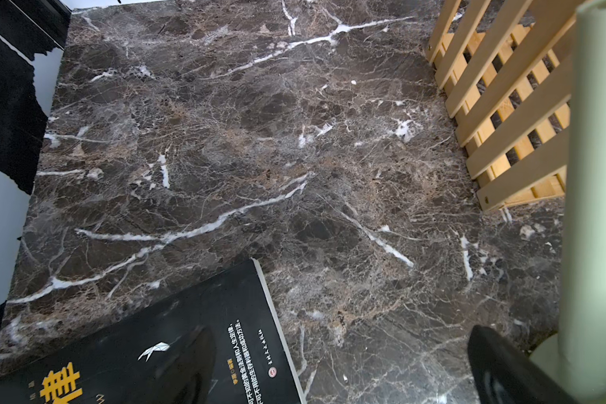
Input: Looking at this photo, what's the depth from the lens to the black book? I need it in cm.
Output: 19.9
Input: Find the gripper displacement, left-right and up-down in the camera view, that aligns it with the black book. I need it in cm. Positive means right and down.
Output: (-21.5, 13.1)
